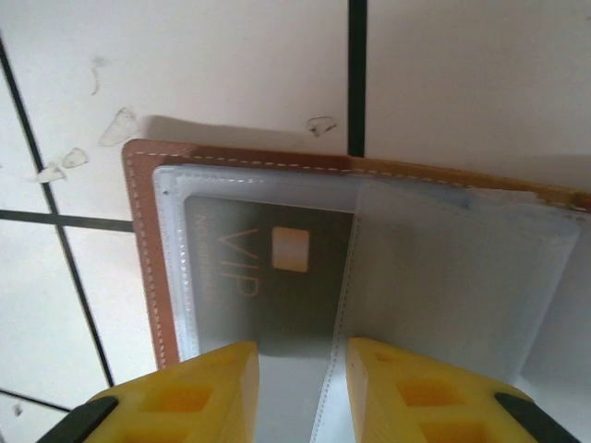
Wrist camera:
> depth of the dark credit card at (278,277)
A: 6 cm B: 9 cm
B
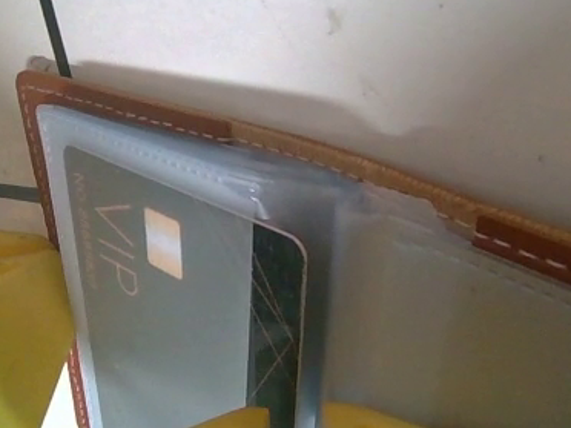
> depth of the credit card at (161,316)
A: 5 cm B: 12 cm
B
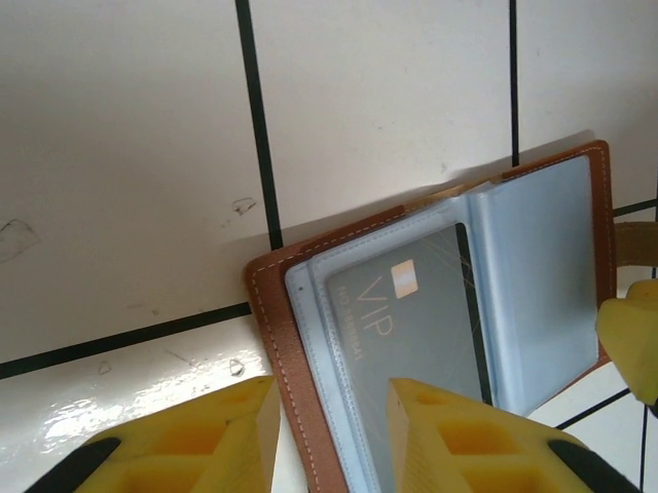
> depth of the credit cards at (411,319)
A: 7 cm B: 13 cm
B
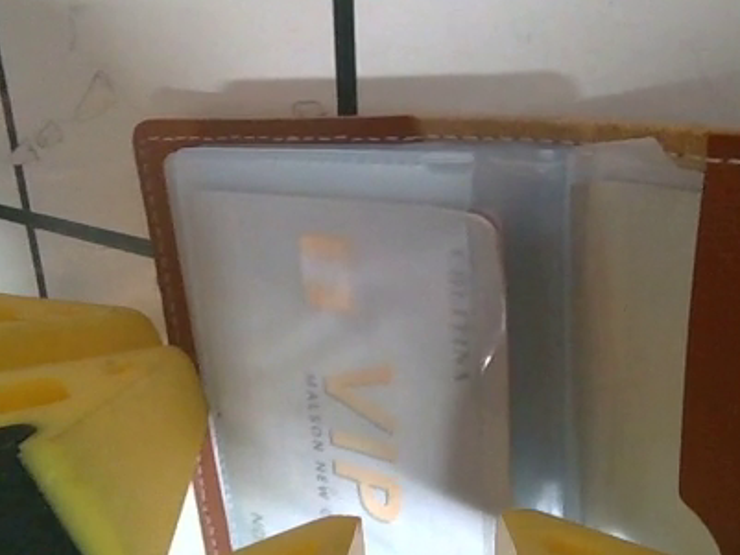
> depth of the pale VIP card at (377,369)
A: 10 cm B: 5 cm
A
